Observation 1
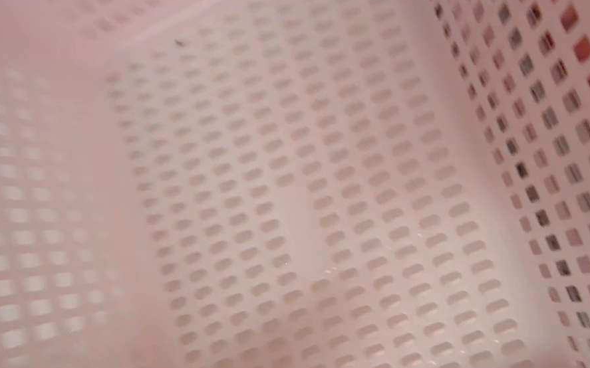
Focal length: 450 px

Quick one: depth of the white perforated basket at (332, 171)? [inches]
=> 9.7 inches.
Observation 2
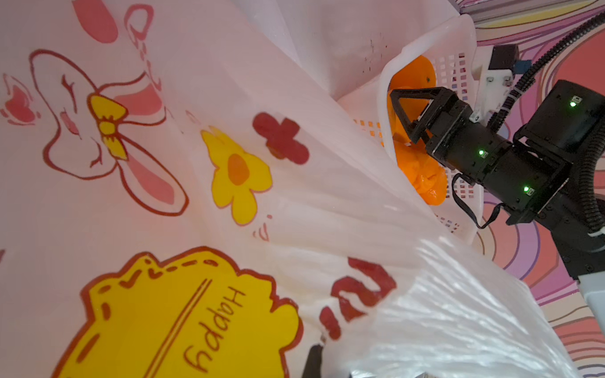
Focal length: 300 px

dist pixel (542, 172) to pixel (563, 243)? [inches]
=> 2.7 inches.
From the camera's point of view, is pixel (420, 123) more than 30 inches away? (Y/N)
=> N.
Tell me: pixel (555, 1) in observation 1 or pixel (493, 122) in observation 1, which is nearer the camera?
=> Pixel (555, 1) in observation 1.
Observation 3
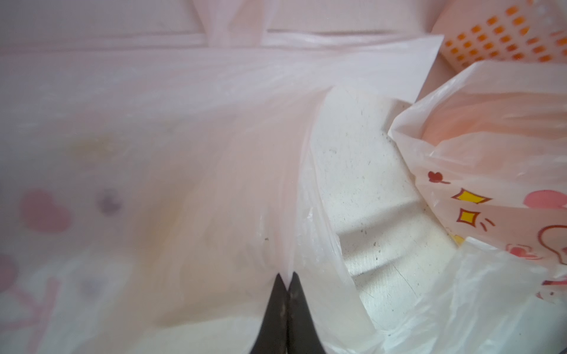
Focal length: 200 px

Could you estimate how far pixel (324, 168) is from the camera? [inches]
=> 7.4 inches.
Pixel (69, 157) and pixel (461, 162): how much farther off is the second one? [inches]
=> 1.0 inches.
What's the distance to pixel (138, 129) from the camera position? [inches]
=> 5.9 inches.
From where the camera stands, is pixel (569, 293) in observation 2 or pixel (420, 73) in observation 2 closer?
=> Pixel (420, 73) in observation 2.
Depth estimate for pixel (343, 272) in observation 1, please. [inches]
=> 9.2 inches.
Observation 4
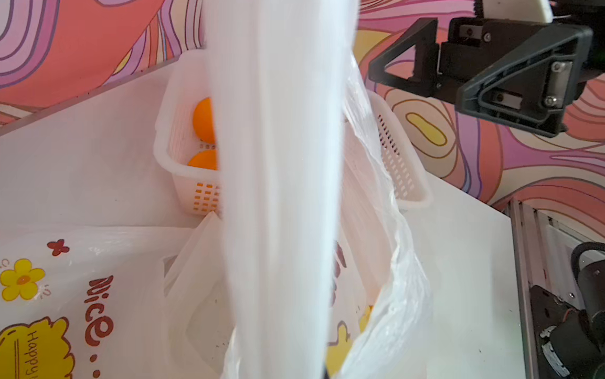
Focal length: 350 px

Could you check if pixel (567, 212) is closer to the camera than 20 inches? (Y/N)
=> N.
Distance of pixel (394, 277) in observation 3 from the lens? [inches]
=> 8.1 inches.
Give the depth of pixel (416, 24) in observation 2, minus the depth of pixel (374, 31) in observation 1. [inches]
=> 10.4 inches.
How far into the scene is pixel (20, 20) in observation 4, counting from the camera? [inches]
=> 16.8 inches.
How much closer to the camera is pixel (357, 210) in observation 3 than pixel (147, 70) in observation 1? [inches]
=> 3.5 inches.
